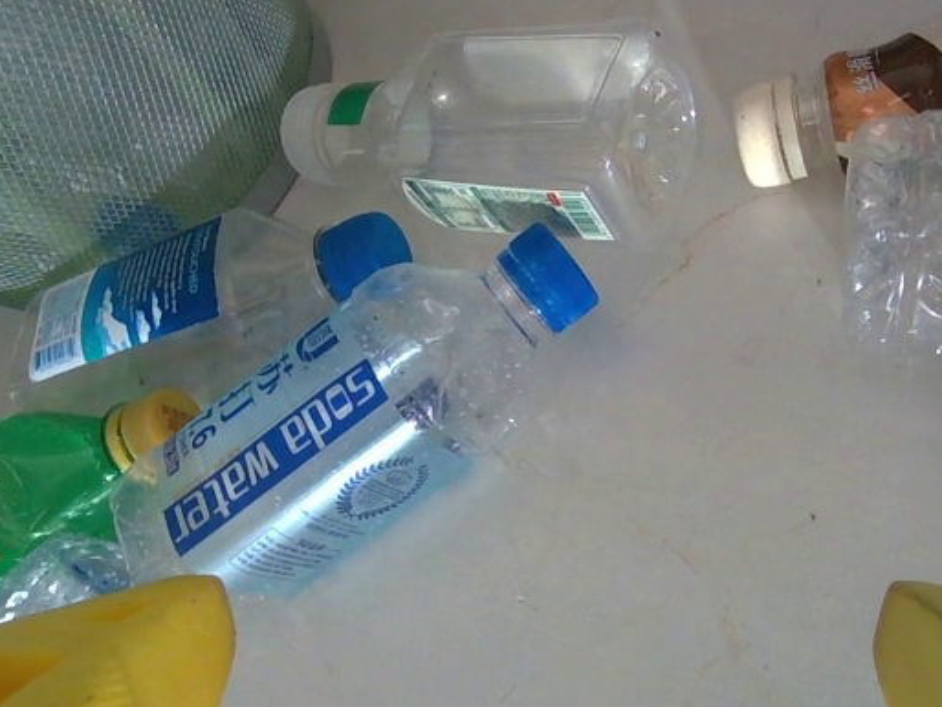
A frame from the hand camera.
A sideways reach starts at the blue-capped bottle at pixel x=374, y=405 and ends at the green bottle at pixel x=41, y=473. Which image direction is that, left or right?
Left.

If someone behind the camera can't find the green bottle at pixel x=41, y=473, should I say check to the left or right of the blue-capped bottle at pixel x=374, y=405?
Left.

